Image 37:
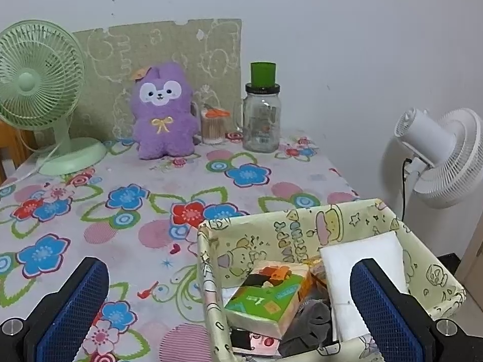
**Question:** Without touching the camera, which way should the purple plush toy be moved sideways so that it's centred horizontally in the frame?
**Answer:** Right.

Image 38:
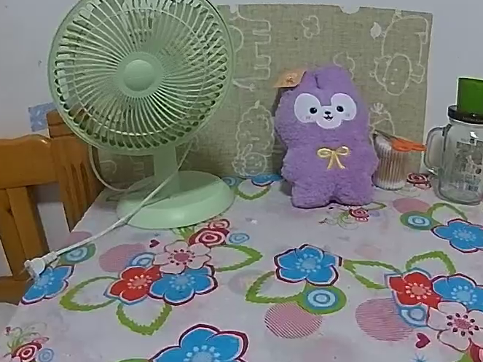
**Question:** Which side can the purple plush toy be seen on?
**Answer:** Right.

